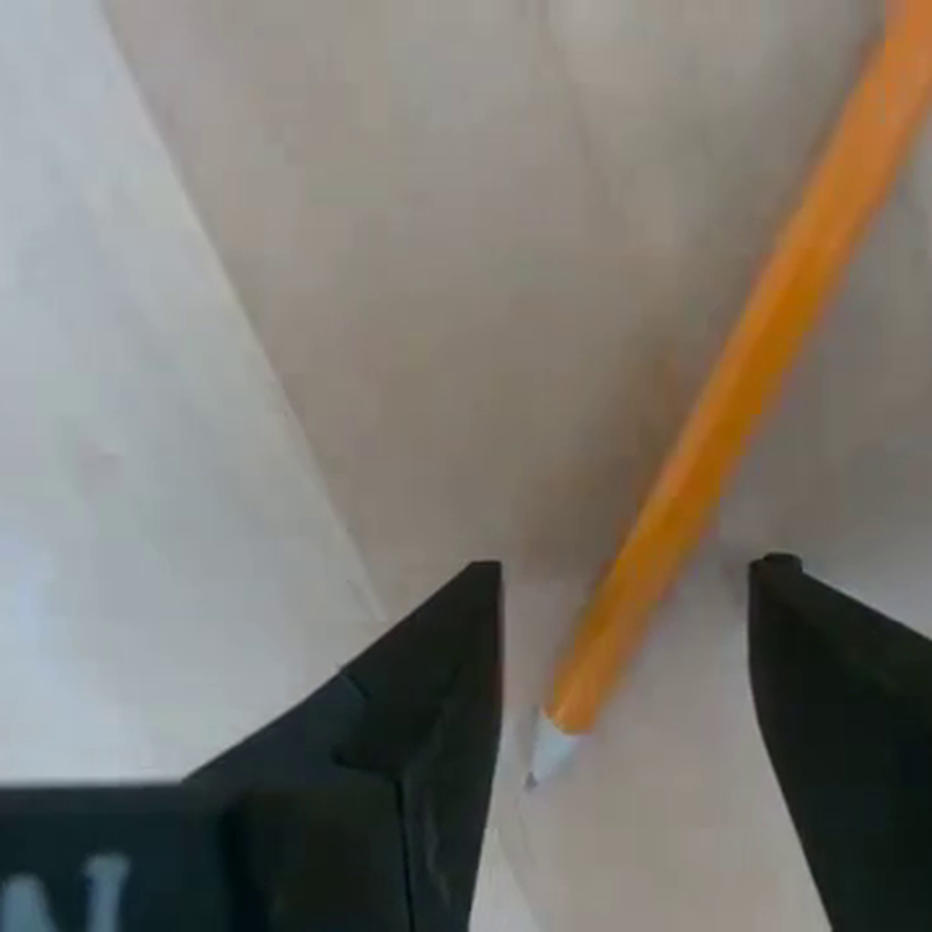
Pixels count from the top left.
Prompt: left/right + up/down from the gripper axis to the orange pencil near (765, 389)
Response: 1.5cm to the right and 2.8cm up.

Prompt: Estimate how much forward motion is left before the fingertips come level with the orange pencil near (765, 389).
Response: 0.5cm.

